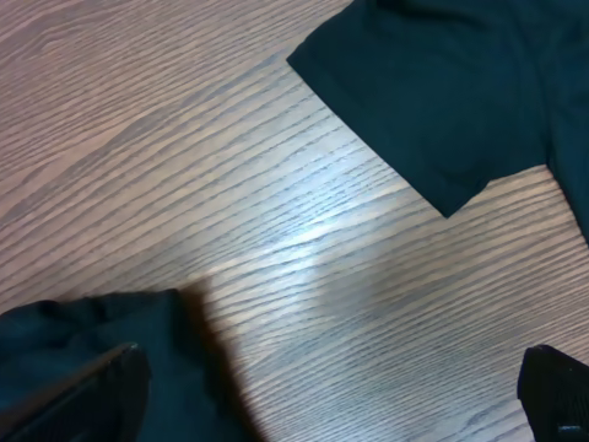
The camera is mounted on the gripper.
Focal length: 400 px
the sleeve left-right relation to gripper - Right
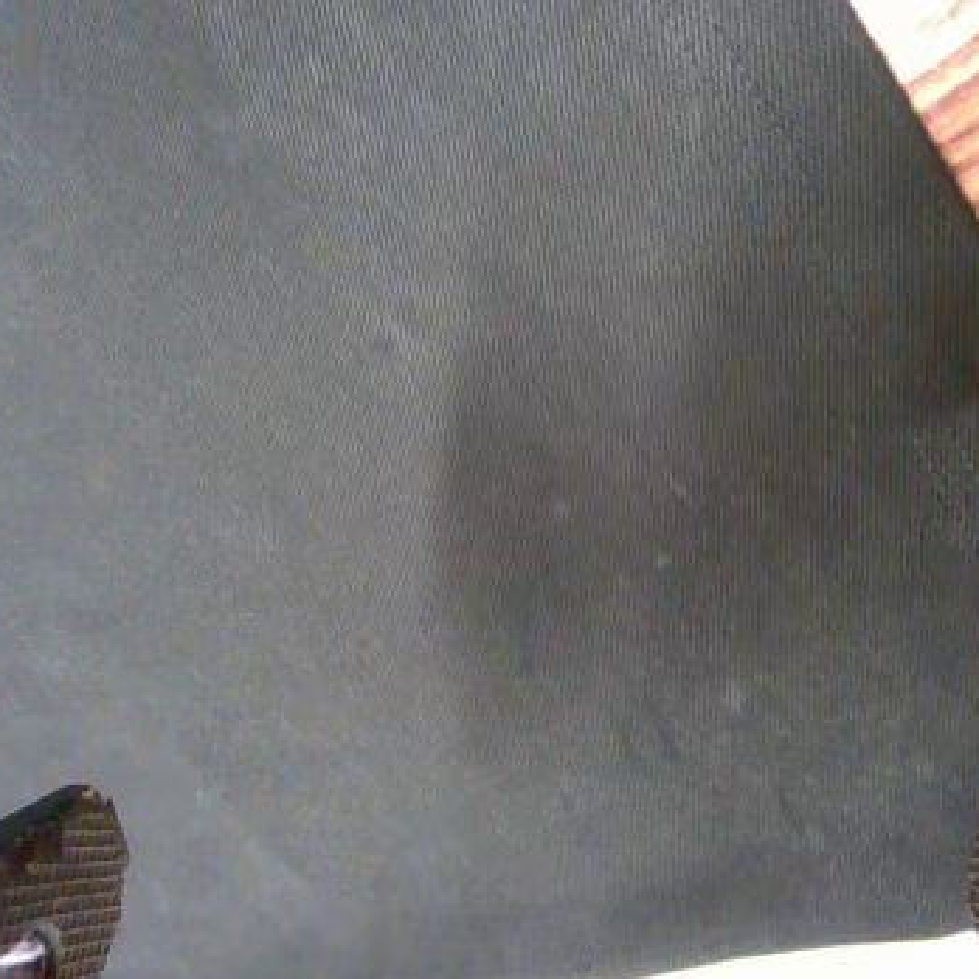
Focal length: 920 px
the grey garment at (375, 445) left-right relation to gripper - Left
